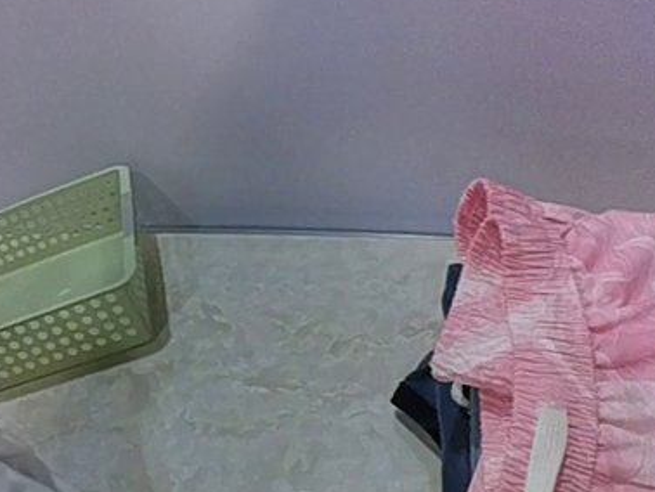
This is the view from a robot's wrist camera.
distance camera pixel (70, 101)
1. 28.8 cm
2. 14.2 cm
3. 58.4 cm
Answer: 3
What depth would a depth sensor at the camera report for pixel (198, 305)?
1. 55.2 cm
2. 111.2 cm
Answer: 1
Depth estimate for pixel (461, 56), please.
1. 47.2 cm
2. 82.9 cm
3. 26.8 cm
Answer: 1
